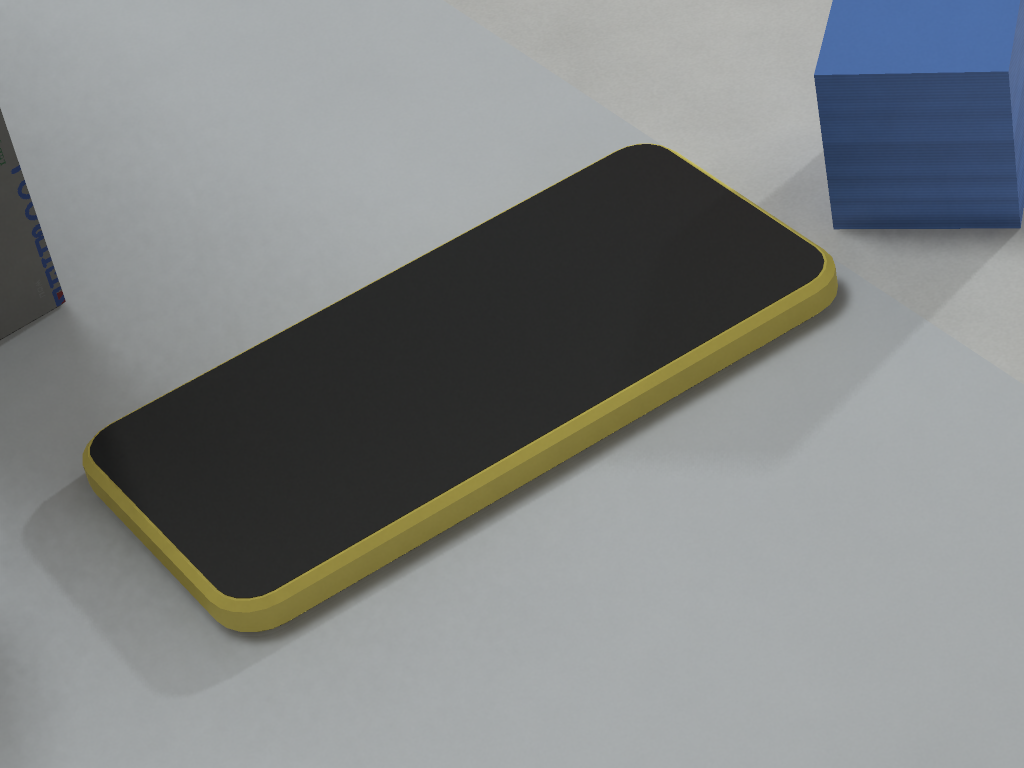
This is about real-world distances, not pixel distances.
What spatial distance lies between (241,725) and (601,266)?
0.129 metres

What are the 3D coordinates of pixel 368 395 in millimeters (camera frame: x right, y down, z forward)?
(-28, 2, 566)

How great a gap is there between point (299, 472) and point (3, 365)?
0.090 meters

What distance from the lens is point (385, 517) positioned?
538 millimetres

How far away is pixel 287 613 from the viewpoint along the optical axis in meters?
0.529

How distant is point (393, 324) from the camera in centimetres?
58.3

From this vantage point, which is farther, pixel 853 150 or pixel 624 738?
pixel 853 150

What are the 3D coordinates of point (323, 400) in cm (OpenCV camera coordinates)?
(-3.7, 0.3, 56.8)

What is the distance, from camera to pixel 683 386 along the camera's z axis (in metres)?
0.561

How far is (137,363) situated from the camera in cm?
60.1

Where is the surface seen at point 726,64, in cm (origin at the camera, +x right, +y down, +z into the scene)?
(4.8, -7.2, 65.1)

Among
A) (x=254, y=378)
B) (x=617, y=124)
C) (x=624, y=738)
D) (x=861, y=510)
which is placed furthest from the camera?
(x=617, y=124)

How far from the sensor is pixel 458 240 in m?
0.601

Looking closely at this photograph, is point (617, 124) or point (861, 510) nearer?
point (861, 510)

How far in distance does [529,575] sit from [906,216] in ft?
0.391

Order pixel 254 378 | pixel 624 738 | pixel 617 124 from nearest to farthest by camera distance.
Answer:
pixel 624 738
pixel 254 378
pixel 617 124

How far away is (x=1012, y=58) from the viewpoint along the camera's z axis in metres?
0.569

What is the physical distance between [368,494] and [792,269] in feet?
0.321

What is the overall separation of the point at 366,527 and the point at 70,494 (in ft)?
0.229

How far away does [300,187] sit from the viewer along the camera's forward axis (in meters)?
0.641

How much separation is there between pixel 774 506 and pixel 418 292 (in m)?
0.096

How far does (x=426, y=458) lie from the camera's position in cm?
54.9
